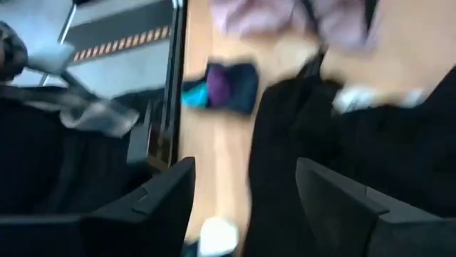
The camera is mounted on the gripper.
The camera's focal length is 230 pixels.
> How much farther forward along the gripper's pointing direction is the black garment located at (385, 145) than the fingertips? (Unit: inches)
Around 2.6 in
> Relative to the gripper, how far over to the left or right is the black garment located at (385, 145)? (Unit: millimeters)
Right by 111 mm
